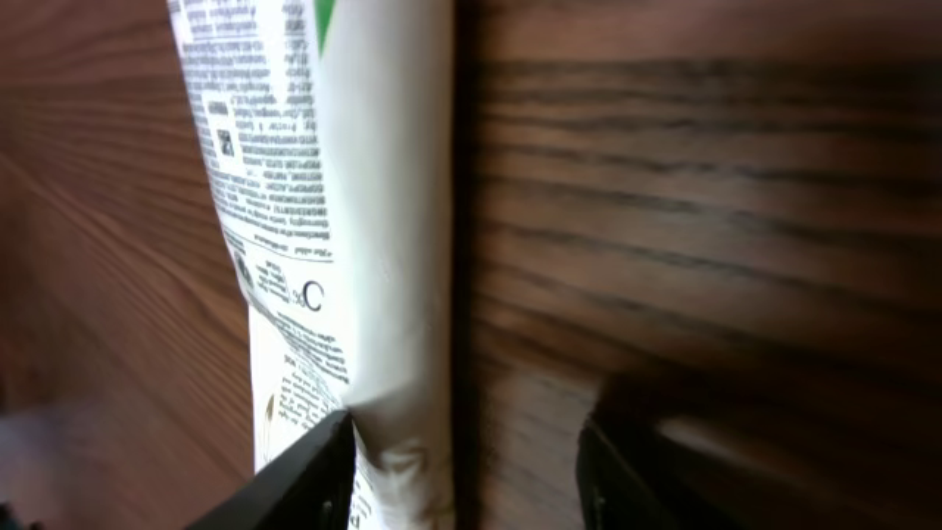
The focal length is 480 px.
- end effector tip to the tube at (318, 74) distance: 2.8 inches
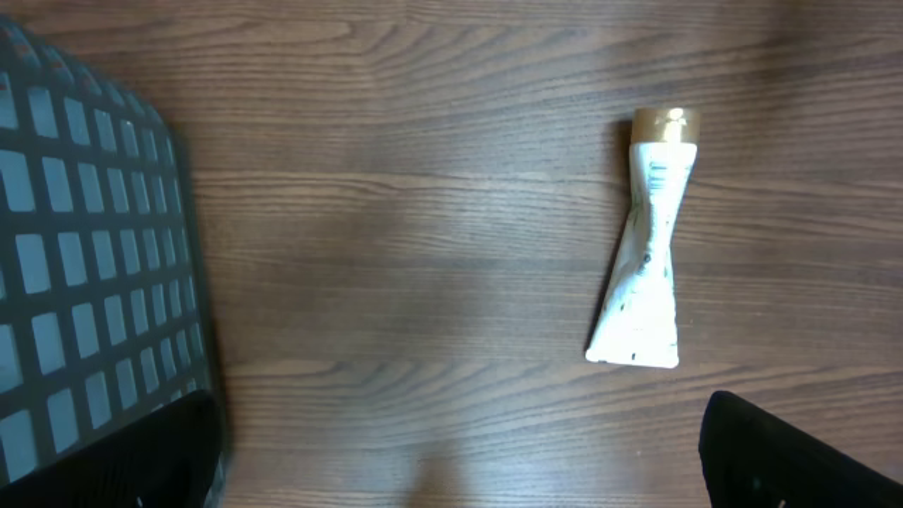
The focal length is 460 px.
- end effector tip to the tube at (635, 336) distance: 12.5 inches
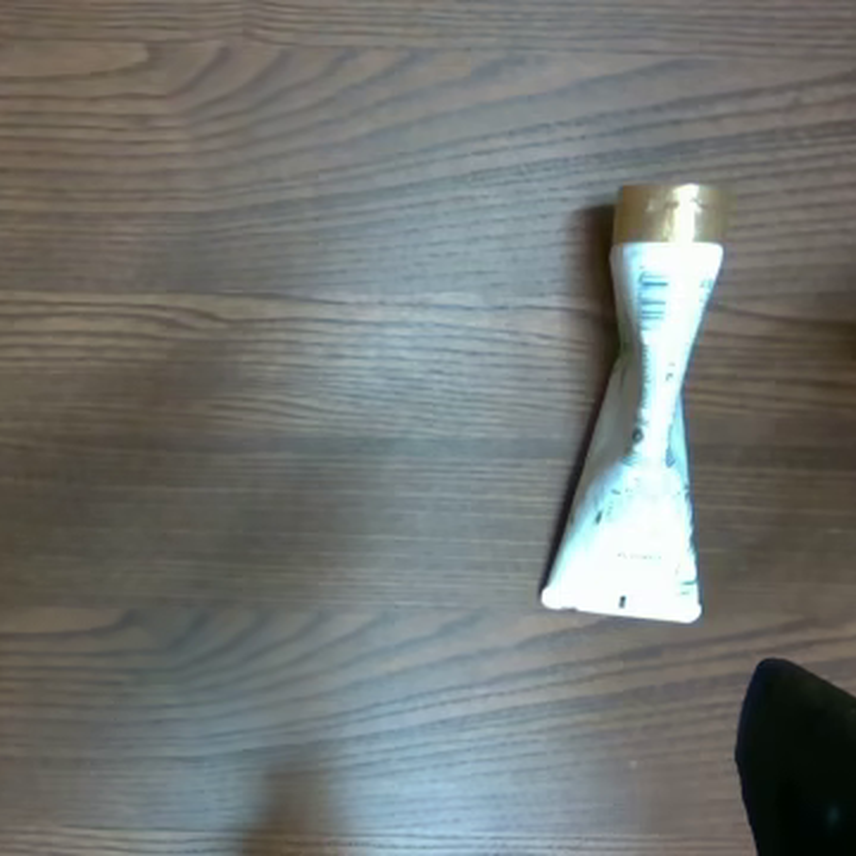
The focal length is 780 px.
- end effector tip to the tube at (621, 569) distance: 12.6 inches
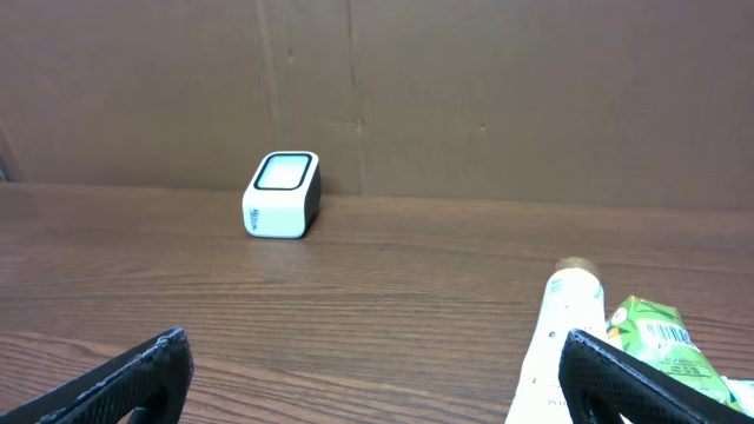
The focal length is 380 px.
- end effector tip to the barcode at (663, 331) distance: 10.8 inches
